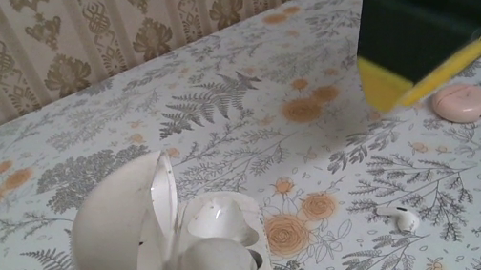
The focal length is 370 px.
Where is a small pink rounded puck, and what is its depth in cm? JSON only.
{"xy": [463, 104], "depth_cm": 35.4}
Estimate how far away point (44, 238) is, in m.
0.350
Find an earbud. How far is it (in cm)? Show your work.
Location: (407, 221)
Edges: (386, 207), (416, 228)
Apparent span = sqrt((416 - 386)**2 + (228 - 207)**2) = 37 px
True span ~ 2.8 cm
Depth = focal length * true span / apparent span = 370 * 2.8 / 37 = 28.0 cm
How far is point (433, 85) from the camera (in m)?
0.241
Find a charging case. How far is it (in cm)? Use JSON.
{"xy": [132, 233], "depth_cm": 6.2}
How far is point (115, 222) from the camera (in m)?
0.065
